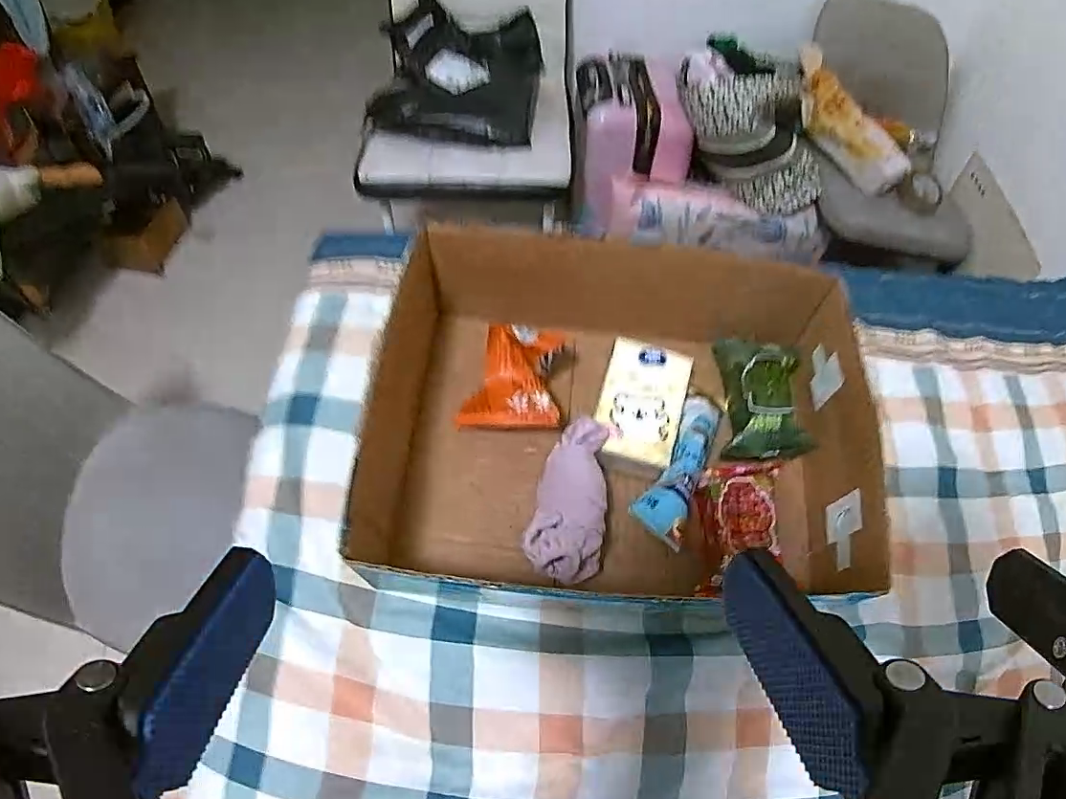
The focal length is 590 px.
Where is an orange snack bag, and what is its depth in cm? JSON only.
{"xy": [520, 356], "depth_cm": 43.4}
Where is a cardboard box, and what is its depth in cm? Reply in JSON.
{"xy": [440, 499], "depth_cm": 43.0}
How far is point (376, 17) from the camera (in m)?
2.333
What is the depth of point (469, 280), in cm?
47.3
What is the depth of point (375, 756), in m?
0.339
